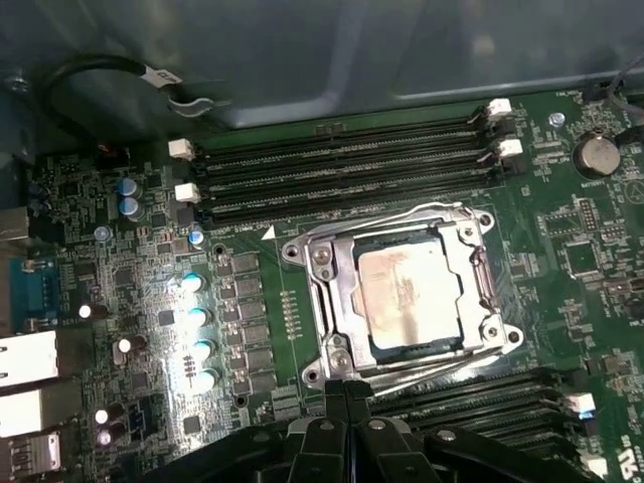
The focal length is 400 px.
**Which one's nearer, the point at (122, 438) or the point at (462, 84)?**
point at (122, 438)

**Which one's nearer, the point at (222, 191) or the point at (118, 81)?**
point at (118, 81)

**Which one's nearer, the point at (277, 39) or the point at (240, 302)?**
point at (277, 39)

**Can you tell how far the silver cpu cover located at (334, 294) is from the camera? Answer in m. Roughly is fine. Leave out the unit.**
0.18

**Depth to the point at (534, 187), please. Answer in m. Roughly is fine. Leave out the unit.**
0.20

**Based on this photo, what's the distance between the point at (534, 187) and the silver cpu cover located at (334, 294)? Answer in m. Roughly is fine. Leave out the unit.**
0.12

